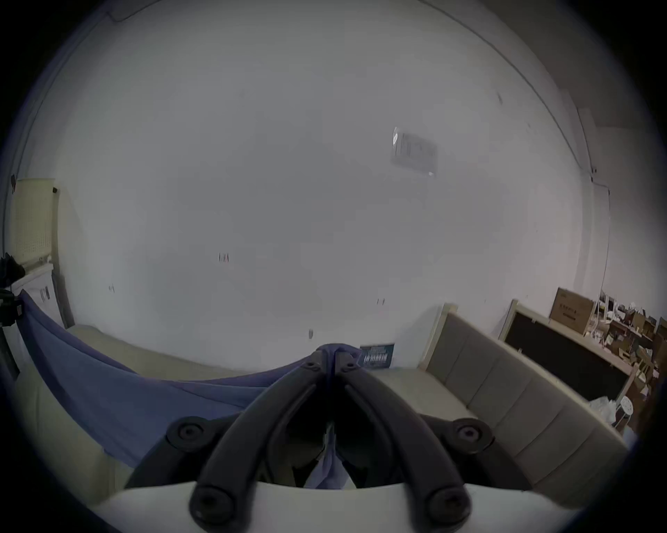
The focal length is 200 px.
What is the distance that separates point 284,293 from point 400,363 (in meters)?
0.67

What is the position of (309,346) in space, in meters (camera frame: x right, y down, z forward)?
(-0.100, 0.323, 0.758)

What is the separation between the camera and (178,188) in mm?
522

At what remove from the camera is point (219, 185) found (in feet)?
1.83

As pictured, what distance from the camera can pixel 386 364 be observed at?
85.6 cm

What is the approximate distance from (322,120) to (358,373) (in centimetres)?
75.2

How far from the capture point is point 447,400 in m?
0.57

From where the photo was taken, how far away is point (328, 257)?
2.272ft

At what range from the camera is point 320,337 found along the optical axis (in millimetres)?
760

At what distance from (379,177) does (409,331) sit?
2.233ft

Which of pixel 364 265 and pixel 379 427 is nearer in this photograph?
pixel 379 427

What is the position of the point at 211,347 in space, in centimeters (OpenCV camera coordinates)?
(-50.4, 33.2, 66.8)

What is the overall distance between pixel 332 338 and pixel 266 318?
10.91 inches

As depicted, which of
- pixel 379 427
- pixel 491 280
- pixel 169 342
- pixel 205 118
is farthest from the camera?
pixel 491 280

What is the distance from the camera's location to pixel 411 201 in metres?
0.71

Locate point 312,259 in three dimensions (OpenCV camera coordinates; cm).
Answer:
(-7.4, -2.6, 68.3)

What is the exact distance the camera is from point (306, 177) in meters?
0.62

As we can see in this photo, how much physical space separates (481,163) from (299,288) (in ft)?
3.50

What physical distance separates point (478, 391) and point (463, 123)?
46.76 inches

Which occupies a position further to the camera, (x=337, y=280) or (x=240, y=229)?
(x=337, y=280)

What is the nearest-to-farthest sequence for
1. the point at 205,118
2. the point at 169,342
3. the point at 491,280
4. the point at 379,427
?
the point at 379,427 → the point at 205,118 → the point at 169,342 → the point at 491,280

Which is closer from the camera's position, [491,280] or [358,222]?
[358,222]

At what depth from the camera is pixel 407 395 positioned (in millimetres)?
645
